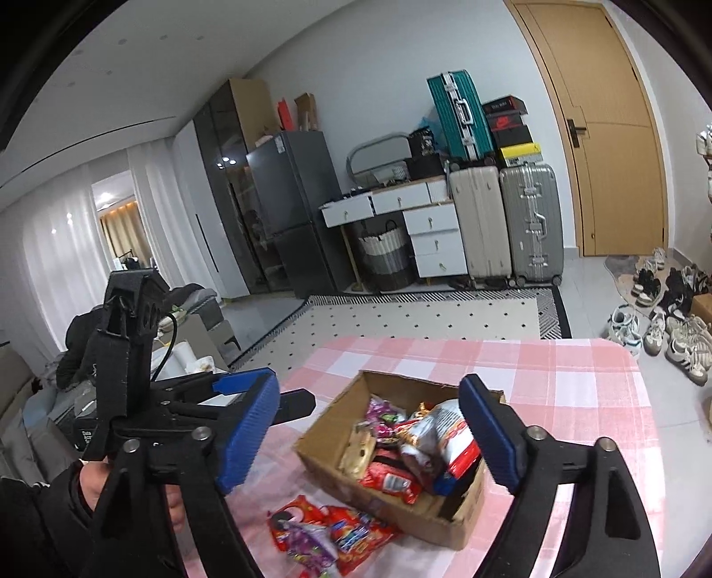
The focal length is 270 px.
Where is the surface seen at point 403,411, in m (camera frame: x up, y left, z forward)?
(-0.137, -0.047, 0.344)

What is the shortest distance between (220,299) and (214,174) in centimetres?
163.0

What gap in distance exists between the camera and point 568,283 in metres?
1.47

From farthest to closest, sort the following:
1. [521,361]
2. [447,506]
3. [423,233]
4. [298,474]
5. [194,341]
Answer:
[423,233] > [194,341] > [521,361] > [298,474] > [447,506]

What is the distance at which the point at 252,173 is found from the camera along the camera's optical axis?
6.802 feet

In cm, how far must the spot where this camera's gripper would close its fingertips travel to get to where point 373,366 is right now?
43.0

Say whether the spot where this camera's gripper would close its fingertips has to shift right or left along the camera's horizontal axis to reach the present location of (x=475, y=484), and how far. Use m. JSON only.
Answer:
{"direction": "right", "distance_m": 0.090}

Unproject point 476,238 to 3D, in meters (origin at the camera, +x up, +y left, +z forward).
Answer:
(0.455, -0.707, 1.662)

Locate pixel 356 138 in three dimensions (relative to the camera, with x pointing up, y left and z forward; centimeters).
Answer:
(145.5, 10.4, 203.3)

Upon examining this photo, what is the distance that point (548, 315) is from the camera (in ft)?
4.20

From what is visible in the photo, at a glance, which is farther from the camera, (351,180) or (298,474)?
(351,180)

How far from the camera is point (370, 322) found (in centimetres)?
180.2

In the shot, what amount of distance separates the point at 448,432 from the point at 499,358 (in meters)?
0.30

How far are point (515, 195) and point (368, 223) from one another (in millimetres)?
1240

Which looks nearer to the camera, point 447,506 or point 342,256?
point 447,506

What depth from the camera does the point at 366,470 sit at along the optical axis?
0.996ft

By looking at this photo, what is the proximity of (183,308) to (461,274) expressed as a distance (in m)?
1.96

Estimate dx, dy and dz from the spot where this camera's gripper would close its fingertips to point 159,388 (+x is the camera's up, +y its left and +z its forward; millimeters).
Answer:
(-19, 145, 12)

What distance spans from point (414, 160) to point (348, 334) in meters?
1.25

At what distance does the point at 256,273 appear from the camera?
9.212 ft

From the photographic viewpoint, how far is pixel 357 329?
5.792 feet

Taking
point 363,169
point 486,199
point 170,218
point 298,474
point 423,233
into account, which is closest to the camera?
point 298,474

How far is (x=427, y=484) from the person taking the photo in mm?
266

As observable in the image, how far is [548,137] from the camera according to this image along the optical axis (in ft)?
4.64

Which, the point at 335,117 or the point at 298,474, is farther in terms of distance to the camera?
the point at 335,117

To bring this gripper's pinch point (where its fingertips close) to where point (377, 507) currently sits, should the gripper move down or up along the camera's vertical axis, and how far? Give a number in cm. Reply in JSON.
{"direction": "down", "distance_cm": 16.3}

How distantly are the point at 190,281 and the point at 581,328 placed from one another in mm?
3859
